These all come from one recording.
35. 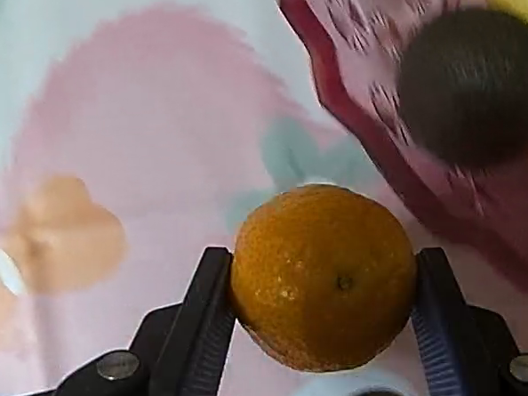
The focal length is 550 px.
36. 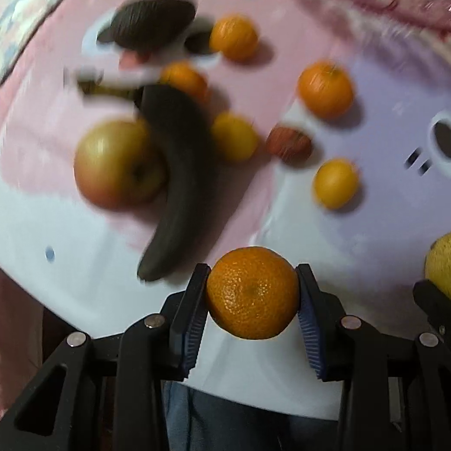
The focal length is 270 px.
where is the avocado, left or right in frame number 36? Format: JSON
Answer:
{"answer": "left"}
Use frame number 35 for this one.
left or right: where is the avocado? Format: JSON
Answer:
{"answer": "right"}
